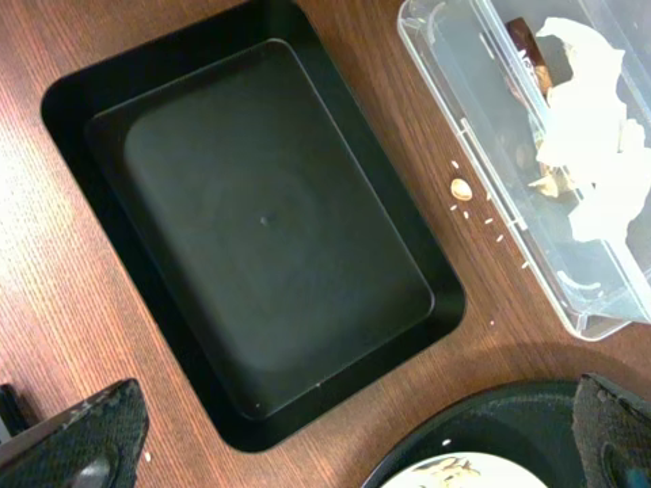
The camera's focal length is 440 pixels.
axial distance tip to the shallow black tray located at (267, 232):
229 millimetres
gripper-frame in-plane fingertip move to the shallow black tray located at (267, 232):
71 millimetres left / 65 millimetres down
